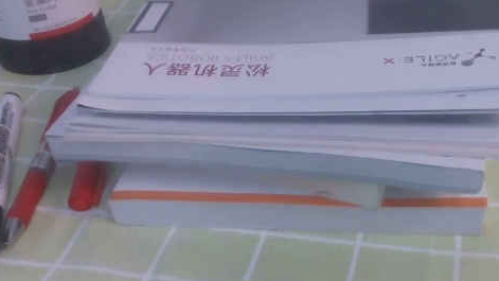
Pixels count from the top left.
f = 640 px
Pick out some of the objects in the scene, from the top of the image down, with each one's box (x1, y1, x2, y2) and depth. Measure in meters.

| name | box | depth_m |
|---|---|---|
| red pen | [2, 87, 79, 248] | 0.358 |
| red pen | [68, 161, 107, 212] | 0.345 |
| white paperback book | [108, 164, 487, 235] | 0.321 |

